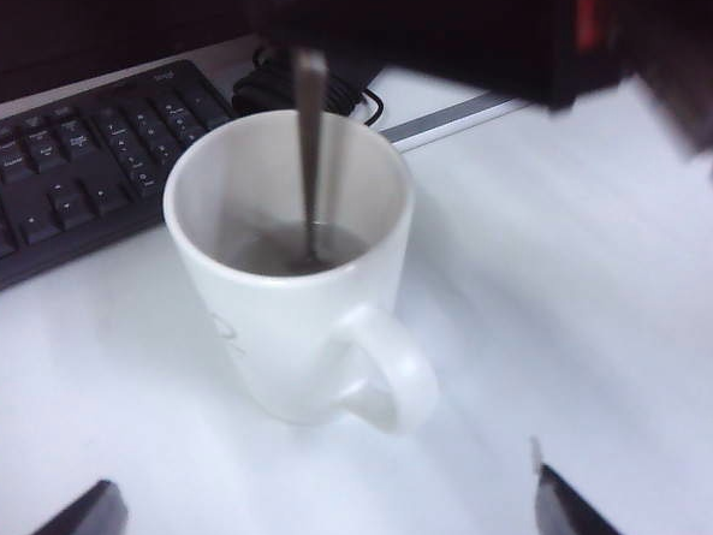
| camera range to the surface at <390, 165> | 19.6cm. |
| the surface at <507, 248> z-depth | 33.0cm. |
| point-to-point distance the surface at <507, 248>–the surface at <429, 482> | 15.1cm. |
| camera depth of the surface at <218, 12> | 31.0cm. |
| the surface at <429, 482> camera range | 24.4cm. |
